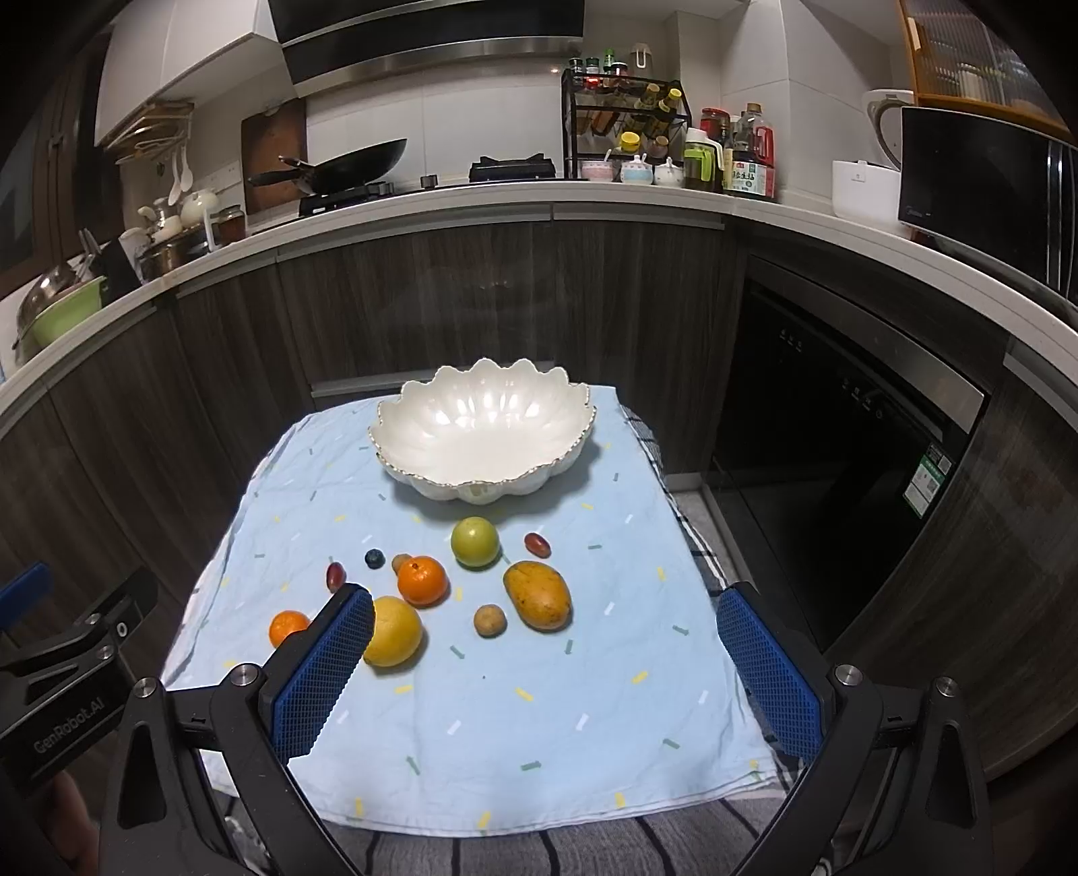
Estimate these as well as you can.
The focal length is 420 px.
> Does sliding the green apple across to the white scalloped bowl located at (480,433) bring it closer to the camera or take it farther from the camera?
farther
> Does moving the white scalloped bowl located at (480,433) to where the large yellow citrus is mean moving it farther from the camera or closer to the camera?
closer
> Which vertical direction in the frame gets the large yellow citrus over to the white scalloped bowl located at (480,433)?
up
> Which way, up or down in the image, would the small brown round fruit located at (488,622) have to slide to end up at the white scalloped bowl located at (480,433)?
up
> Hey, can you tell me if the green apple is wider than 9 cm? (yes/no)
no
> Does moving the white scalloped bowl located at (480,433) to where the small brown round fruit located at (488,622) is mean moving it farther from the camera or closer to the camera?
closer
